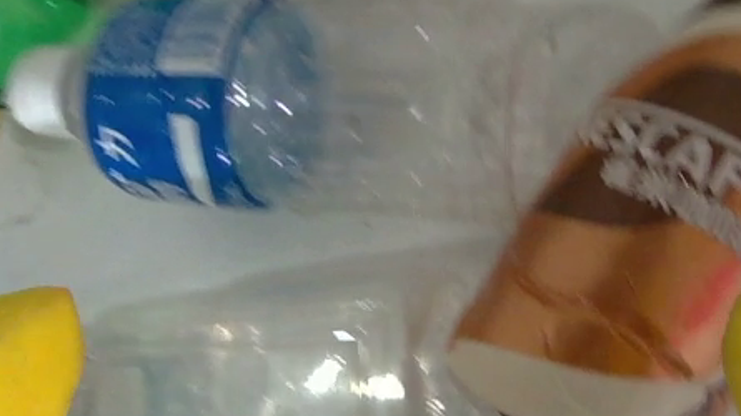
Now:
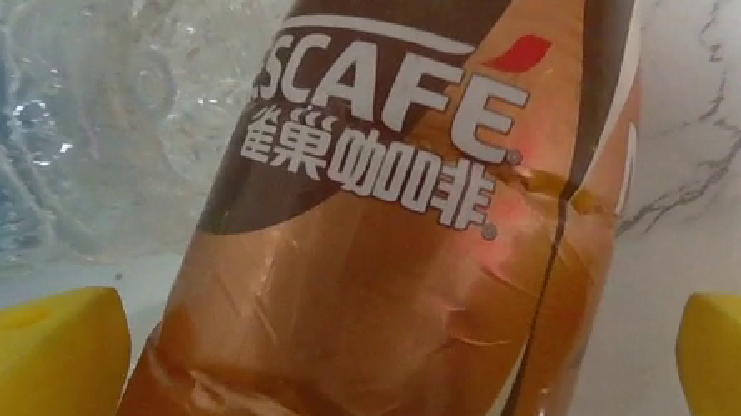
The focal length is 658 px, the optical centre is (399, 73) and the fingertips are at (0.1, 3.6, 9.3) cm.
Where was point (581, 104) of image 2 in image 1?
out of view
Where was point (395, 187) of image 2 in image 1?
[712, 226]
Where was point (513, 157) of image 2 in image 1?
out of view
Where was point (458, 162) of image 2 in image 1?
out of view
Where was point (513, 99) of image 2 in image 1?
out of view
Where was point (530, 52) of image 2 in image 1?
out of view
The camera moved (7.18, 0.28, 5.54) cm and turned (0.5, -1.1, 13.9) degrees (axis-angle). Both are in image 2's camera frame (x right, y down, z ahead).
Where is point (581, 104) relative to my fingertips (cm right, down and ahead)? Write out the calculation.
In image 1: out of view, so can't triangulate
Estimated depth ≈ 8.1 cm
Right of the camera = (x − centre x) × depth ÷ focal length = (581 − 399) × 8.1 ÷ 658 = 2.2 cm
Down from the camera = (y − centre y) × depth ÷ focal length = (104 − 73) × 8.1 ÷ 658 = 0.4 cm
Offset = (right, down, depth) − fingertips = (2.2, 0.4, 8.1) − (0.1, 3.6, 9.3) = (2.1, -3.2, -1.2) cm
Between the fingers? no
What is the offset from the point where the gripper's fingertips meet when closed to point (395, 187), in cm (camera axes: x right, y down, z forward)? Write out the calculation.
In image 1: (712, 226)
Lens distortion: small
Corrected for the turn = (712, 226) rotated by (-0.5, 1.1, -13.9) degrees = (757, 151)
Shift in x = 757 − 395 = 362 px
Pixels from centre = 757 − 399 = 358 px
Depth = (focal length × move right − pixels from centre × move ahead) ÷ shift = (658 × 7.18 − 358 × 5.54) ÷ 362 = (4724.44 − 1983.32) ÷ 362 = 2741.12 ÷ 362 = 7.6 cm
Right of the camera = (x − centre x) × depth ÷ focal length = (395 − 399) × 7.6 ÷ 658 = 0.0 cm
Down from the camera = (y − centre y) × depth ÷ focal length = (187 − 73) × 7.6 ÷ 658 = 1.3 cm
Offset = (right, down, depth) − fingertips = (0.0, 1.3, 7.6) − (0.1, 3.6, 9.3) = (-0.1, -2.3, -1.7) cm
Between the fingers? no
